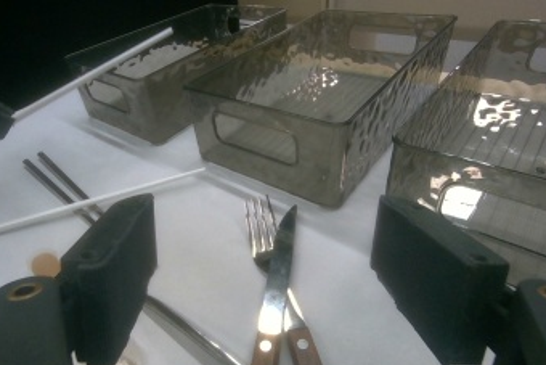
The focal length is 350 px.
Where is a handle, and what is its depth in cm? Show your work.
Location: (267, 344)
Edge pixels: (252, 357), (277, 360)
Apparent size = sqrt((277 - 252)^2 + (360 - 357)^2) = 25 px
Actual size: about 1.3 cm
Distance = focal length * actual size / apparent size = 350 * 1.3 / 25 = 18.2 cm
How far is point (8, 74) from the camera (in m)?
0.541
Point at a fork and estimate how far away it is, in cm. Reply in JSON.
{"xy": [262, 227], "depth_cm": 26.8}
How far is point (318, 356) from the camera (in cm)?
17.9
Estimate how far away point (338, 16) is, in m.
0.436
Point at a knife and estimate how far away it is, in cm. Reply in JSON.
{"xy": [272, 314], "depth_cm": 20.2}
